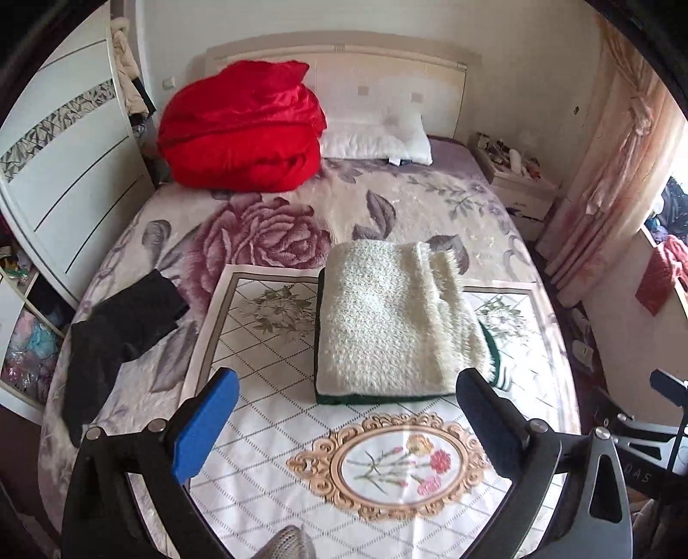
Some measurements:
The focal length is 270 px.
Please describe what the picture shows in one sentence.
The picture shows a bedroom in which black robotic grippers are positioned before a bed with floral bedding, on which lie a folded cream fuzzy textile, a black garment, a white pillow and a bundled red quilt.

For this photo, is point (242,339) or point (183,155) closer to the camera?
point (242,339)

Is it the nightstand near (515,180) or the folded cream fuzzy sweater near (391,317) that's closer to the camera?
the folded cream fuzzy sweater

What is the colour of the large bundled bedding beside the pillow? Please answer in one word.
Red

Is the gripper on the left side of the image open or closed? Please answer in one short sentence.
The gripper is open.

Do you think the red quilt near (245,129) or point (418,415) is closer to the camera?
point (418,415)

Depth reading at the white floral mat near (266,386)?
43 centimeters

